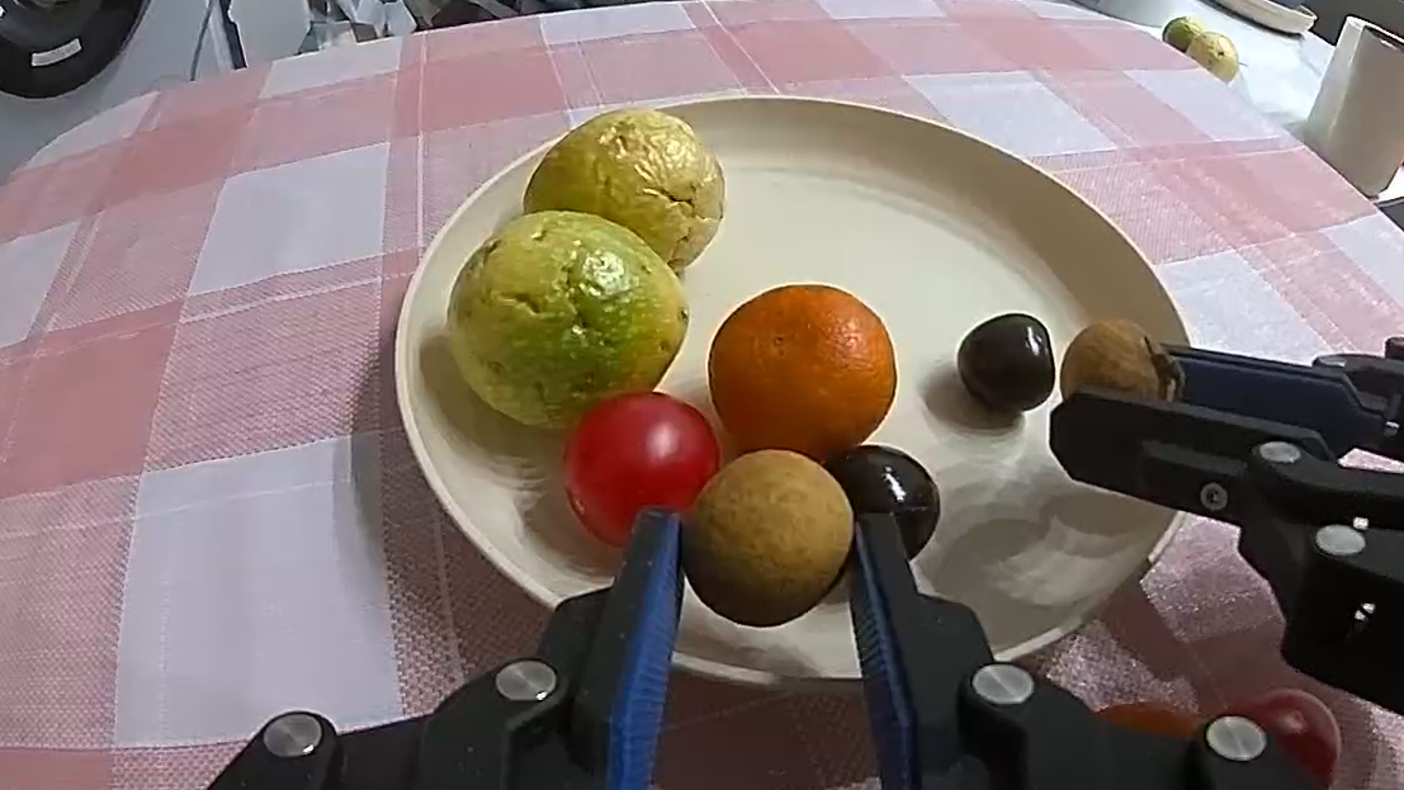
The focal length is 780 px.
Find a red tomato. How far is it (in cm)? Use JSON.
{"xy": [638, 466], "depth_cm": 14.0}
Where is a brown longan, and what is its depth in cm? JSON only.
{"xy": [767, 538], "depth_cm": 11.2}
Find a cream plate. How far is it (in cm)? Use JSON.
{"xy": [912, 195], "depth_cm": 25.4}
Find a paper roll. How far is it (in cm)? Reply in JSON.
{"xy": [1370, 109], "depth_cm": 48.0}
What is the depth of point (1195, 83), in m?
0.396
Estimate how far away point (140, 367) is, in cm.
18.1
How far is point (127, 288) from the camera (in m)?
0.205
